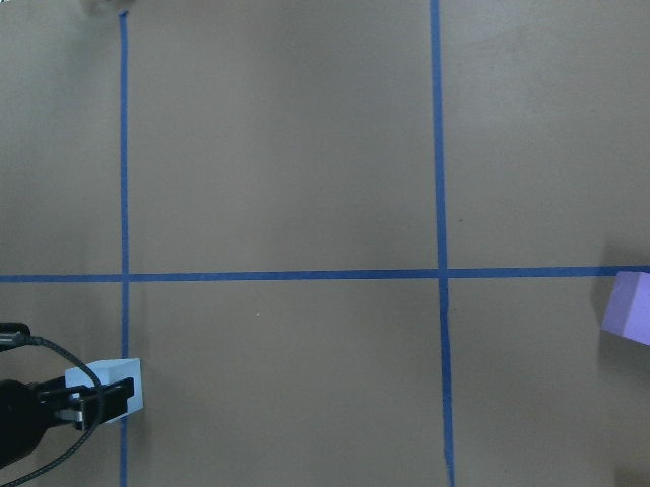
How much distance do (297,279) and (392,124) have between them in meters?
0.208

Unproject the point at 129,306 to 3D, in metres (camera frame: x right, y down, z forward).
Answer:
(-0.249, 0.083, 0.595)

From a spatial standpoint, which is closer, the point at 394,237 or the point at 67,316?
the point at 394,237

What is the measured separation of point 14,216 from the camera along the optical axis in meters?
0.645

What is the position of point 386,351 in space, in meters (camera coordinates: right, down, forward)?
(0.067, 0.121, 0.516)

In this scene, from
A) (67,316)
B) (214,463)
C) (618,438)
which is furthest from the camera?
(67,316)

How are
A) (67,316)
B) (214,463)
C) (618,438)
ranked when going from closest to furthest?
1. (618,438)
2. (214,463)
3. (67,316)

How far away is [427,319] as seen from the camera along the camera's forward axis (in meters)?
0.509

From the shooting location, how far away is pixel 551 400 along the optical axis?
47.6 centimetres

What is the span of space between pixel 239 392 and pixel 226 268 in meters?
0.147

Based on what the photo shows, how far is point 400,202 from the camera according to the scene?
1.715ft

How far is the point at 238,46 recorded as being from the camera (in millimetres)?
580

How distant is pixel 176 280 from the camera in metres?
0.582

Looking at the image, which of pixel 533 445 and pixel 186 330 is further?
pixel 186 330

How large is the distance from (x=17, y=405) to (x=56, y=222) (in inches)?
10.94

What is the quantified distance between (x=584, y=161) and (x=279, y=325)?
0.373 meters

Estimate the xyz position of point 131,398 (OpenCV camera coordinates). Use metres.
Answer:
(-0.234, 0.189, 0.565)

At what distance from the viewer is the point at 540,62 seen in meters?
0.497

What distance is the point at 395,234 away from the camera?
0.522m

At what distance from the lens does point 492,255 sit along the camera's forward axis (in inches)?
19.60

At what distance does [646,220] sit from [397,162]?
256mm

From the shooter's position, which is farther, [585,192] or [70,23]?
[70,23]

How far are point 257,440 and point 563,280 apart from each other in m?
0.381
